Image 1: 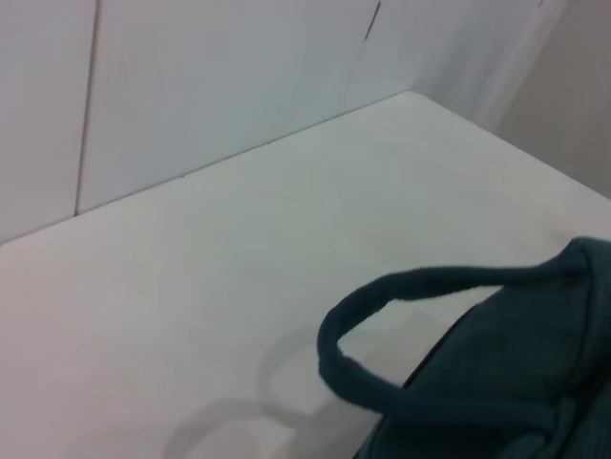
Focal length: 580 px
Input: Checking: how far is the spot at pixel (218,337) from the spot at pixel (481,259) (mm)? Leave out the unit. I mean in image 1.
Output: 310
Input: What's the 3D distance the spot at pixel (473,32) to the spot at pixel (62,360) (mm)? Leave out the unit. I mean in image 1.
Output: 866
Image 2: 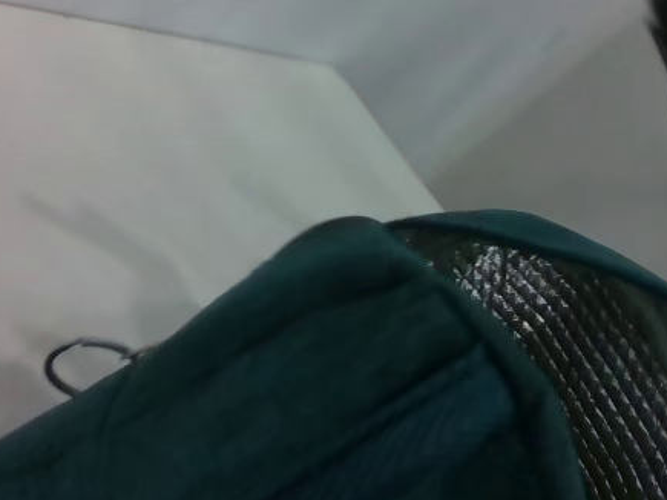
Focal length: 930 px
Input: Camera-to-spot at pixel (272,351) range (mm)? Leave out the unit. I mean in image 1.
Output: 416
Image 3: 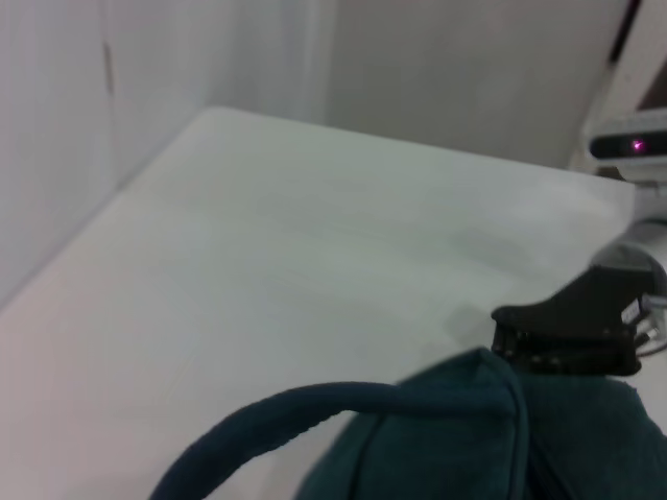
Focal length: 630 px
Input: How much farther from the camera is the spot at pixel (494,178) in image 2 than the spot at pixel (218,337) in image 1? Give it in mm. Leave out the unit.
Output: 1263
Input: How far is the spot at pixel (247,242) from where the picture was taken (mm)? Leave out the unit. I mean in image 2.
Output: 530
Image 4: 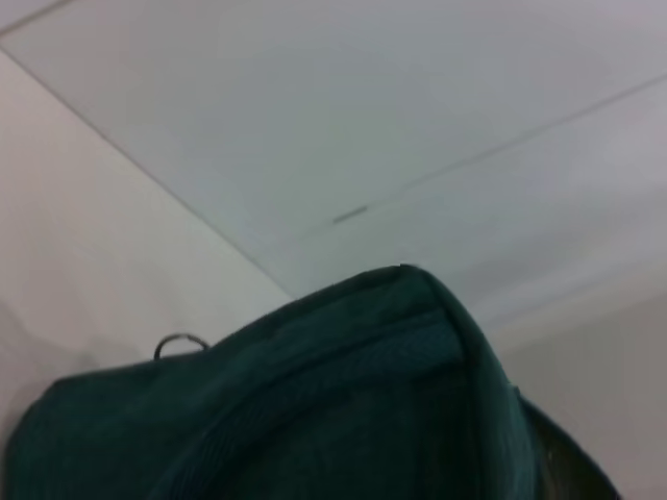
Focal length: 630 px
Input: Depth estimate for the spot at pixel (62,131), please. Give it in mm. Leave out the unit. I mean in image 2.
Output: 456
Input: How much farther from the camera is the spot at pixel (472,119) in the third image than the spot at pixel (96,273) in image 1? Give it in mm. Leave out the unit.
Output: 1255
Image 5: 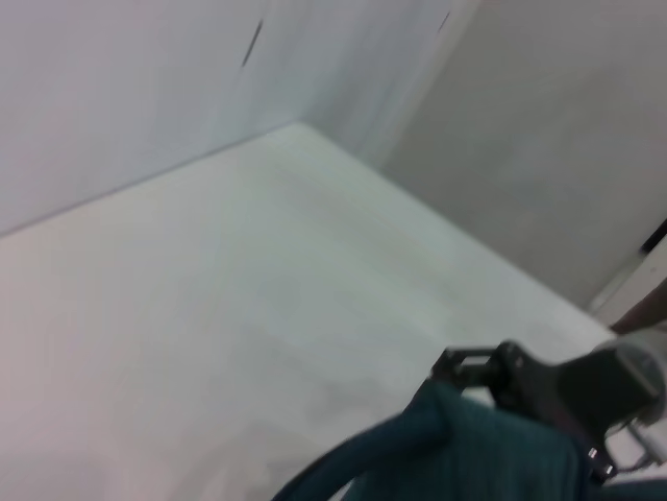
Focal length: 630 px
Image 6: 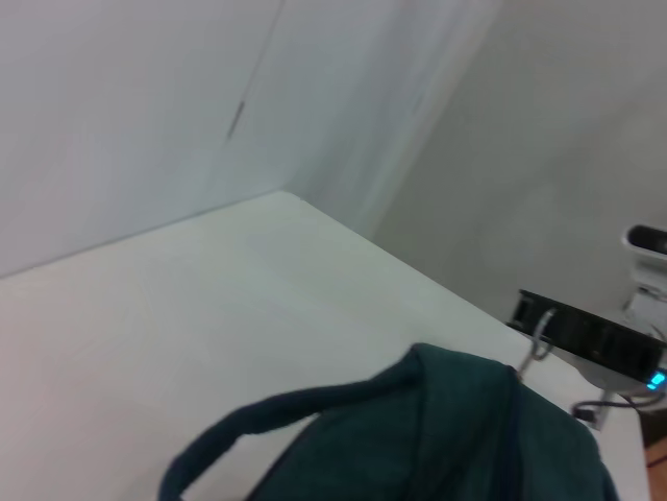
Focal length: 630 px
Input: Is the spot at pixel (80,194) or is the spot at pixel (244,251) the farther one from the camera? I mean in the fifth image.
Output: spot at pixel (244,251)
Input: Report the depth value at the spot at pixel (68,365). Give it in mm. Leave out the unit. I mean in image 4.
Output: 313
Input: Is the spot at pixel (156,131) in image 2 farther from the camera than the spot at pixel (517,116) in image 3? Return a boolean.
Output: False
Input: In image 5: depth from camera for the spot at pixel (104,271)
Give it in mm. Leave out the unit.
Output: 466
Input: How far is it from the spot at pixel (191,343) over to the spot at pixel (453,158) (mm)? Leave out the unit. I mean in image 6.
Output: 1270
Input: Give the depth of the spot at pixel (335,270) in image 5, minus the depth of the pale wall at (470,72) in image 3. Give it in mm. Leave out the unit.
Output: -981
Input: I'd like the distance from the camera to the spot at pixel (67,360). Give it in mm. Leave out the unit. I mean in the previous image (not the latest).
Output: 395
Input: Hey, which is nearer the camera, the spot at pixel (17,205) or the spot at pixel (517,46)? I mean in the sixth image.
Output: spot at pixel (17,205)
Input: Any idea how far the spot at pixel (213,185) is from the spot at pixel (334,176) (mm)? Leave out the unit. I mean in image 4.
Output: 117
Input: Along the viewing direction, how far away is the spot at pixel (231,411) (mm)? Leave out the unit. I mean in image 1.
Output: 368
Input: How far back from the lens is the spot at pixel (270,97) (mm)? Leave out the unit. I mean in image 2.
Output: 687
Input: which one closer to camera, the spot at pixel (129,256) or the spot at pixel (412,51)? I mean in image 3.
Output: spot at pixel (129,256)
